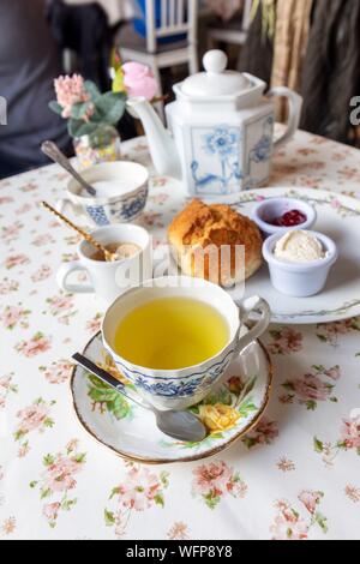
- Which is more close to camera, the white porcelain teapot or the white teacup located at (191, 376)?
- The white teacup.
- Which is more close to camera, the silver teaspoon located at (163, 419) or the scone?
- The silver teaspoon.
- How much is the width of the white teacup located at (191, 376)? Round it. Spell it out.
- Nine centimetres.
- From this vantage point, how far off is the teacup with green tea located at (178, 337)? Round it. Spell it out.
- Fifty-nine centimetres.
- Would a 20 centimetres slot accommodate the scone widthwise? Return a boolean.
- True
